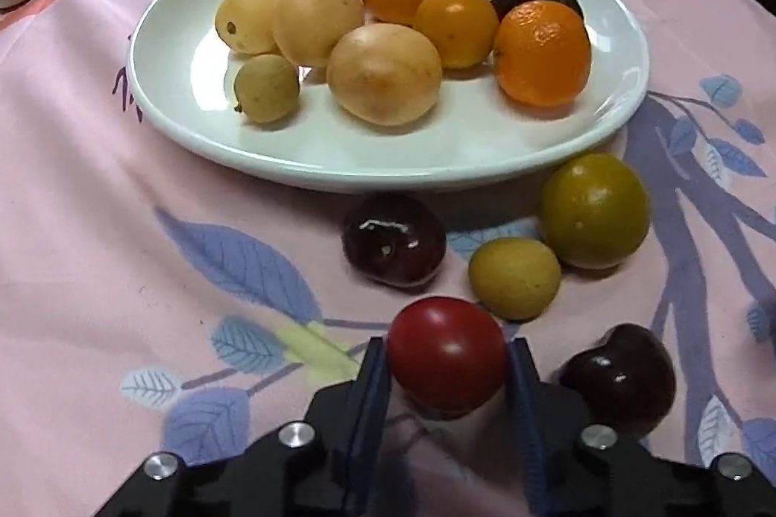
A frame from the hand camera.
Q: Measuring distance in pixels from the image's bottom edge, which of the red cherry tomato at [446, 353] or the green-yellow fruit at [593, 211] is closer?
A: the red cherry tomato
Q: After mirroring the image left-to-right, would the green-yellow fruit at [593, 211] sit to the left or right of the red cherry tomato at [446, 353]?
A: left
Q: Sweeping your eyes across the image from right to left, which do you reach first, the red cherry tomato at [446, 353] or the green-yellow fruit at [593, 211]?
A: the green-yellow fruit
